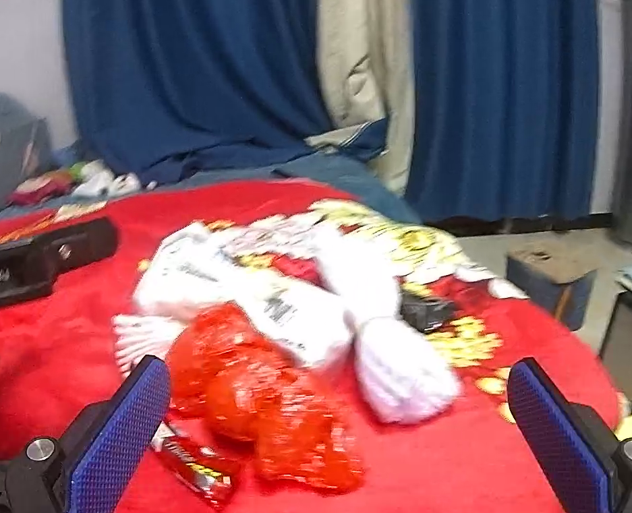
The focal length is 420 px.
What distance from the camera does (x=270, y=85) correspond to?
5.477ft

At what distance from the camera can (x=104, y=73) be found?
143.7 cm

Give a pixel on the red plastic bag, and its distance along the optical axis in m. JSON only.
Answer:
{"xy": [257, 406], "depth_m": 0.193}

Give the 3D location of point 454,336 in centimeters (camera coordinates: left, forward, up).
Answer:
(-11.2, 31.7, -6.5)

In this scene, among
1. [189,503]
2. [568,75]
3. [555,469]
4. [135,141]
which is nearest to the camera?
[555,469]

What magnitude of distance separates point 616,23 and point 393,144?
1.584m

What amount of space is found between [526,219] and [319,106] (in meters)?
1.260

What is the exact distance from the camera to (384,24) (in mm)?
1527

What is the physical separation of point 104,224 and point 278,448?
0.131m

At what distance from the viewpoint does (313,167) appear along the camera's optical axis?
140.7cm

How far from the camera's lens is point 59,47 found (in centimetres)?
146.6

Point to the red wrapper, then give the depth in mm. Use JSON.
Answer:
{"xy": [195, 469], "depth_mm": 186}

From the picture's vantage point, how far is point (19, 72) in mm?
1455

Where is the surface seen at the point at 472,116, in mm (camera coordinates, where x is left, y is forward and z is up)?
(-730, 1771, 660)

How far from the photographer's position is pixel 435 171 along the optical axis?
1.884 metres

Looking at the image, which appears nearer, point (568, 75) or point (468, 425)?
point (468, 425)

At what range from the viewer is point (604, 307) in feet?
4.379

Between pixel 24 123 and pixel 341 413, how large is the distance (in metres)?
1.960

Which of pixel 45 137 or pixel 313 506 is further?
pixel 45 137
